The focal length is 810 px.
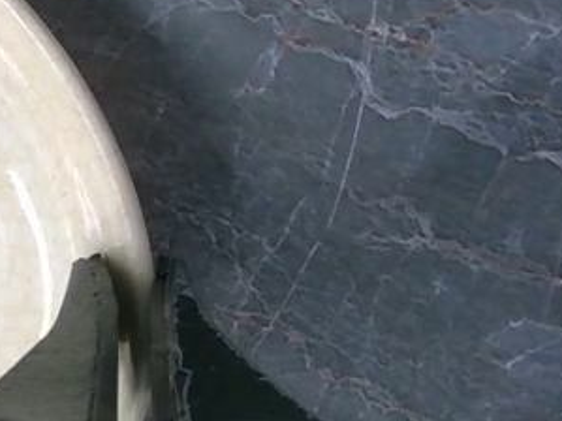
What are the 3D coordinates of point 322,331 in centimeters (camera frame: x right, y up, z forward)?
(0.7, -2.4, 16.5)

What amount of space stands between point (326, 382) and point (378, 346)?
0.044 feet

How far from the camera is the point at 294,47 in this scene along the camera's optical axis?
147 mm

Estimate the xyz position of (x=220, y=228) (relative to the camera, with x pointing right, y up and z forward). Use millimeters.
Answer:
(-12, -3, 160)

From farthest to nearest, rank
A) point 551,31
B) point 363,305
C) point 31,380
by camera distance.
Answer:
1. point 363,305
2. point 551,31
3. point 31,380

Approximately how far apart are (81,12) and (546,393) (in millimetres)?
114

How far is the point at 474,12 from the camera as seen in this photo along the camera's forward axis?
0.465 feet

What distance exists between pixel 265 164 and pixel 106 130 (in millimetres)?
35

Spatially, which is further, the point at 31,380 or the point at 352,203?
the point at 352,203

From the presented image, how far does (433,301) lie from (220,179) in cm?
4.6

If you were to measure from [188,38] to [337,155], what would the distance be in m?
0.04

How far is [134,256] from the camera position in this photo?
133 mm

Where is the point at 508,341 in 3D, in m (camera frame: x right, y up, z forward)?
(0.042, -0.024, 0.162)

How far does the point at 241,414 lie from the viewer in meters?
0.08

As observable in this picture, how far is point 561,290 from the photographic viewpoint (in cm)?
15.7

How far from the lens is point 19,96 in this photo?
14.6 centimetres

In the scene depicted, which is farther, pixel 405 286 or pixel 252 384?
pixel 405 286

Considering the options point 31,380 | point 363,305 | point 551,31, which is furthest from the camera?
point 363,305

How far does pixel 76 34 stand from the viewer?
0.15 metres

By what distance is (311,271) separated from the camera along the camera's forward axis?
161mm

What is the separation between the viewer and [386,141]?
151mm

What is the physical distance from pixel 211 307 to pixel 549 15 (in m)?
0.08
